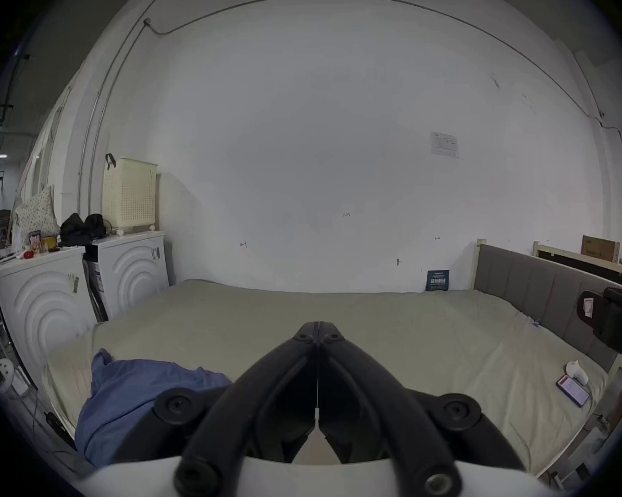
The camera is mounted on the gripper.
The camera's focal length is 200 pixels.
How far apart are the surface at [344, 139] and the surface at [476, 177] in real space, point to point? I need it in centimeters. Roughly 96.0 cm in a straight line.
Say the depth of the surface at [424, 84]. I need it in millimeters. 934 mm, roughly.
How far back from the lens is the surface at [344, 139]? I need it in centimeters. Around 107.9 cm.
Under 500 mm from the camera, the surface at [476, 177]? nope
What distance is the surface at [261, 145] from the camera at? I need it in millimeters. 1127 mm from the camera.
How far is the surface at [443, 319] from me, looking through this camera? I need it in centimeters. I'd say 75.0 cm.
